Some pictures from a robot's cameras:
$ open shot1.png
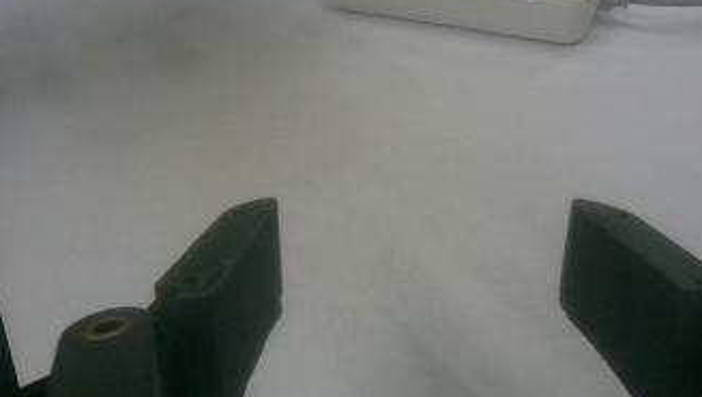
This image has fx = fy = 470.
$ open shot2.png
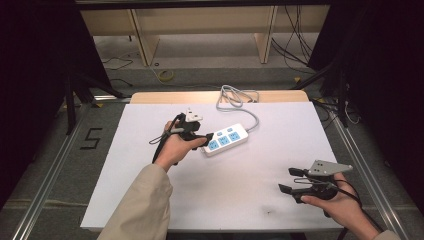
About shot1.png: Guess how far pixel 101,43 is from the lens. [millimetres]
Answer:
About 325 mm.
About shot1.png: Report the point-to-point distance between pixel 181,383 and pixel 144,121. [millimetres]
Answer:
227 mm or so.
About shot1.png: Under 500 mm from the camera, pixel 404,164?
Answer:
Yep.
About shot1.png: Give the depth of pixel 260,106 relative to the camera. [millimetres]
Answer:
That's 263 mm.
